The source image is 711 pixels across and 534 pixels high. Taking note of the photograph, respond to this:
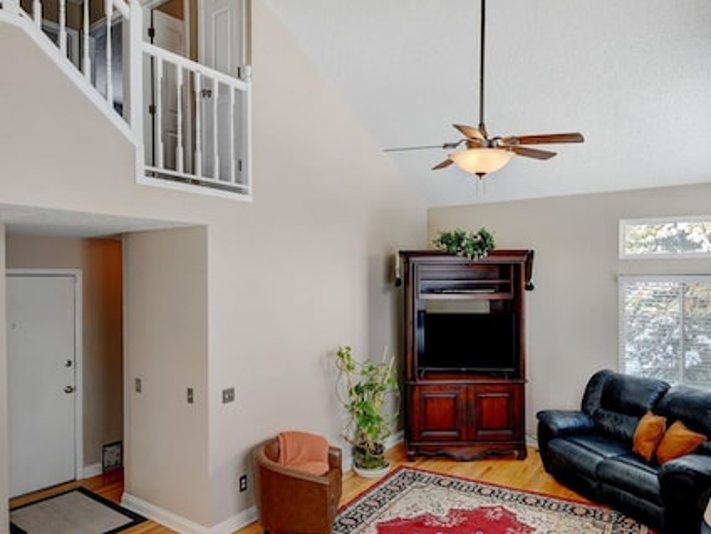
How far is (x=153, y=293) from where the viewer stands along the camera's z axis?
440cm

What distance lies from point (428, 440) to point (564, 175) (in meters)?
3.18

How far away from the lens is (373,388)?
17.1 feet

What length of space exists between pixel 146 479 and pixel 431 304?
3.55 m

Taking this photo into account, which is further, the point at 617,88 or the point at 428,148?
the point at 428,148

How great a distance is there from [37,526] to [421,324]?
12.5 feet

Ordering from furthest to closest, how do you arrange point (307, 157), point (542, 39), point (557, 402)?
point (557, 402), point (307, 157), point (542, 39)

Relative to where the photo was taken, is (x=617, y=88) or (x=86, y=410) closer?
(x=617, y=88)

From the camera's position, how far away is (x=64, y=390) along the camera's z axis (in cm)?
523

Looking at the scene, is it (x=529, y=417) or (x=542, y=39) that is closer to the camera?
(x=542, y=39)

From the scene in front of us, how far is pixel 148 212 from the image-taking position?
3.55 meters

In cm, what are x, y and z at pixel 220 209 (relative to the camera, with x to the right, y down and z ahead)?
(-101, -43, 404)

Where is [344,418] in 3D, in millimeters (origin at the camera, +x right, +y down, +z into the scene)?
(-99, 1542, 5227)

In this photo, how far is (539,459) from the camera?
5403mm

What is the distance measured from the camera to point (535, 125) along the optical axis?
4.76 m

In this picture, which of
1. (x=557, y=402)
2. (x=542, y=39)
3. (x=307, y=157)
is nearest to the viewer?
(x=542, y=39)

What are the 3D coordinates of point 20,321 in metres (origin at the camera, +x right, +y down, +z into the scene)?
(-3.06, 0.51, 4.98)

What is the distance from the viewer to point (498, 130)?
16.2 feet

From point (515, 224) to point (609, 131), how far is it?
1674 mm

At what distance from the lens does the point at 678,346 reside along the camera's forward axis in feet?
16.7

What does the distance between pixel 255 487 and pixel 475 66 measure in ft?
12.7

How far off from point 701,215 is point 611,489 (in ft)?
9.39

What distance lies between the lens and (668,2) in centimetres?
344
